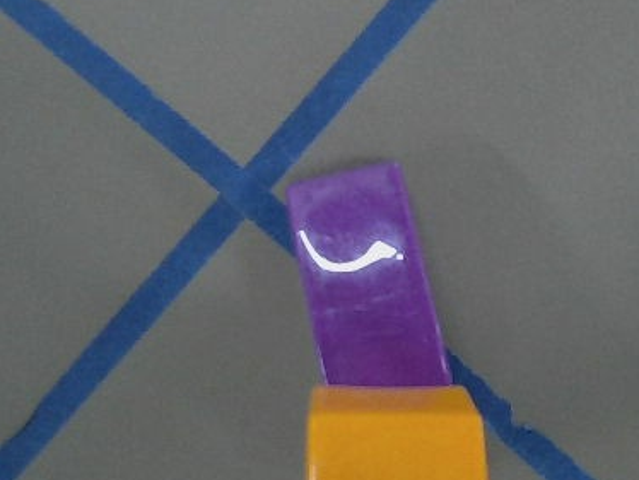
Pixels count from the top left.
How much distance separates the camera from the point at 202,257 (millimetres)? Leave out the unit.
231
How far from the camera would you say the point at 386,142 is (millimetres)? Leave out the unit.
224
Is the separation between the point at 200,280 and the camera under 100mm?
no
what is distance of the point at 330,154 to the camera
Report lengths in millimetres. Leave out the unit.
225
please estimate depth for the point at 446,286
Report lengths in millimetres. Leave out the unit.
230
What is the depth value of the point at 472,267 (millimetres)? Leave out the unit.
229
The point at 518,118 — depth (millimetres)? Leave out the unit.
222
